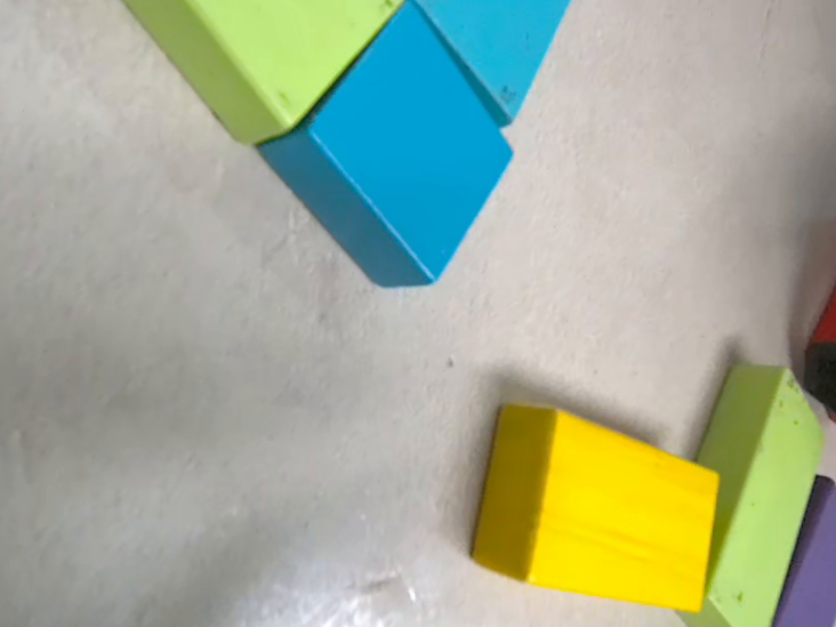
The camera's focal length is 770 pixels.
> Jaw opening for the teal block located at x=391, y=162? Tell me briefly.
Just about 3.1 cm.
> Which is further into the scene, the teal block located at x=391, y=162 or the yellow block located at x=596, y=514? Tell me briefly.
The yellow block is more distant.
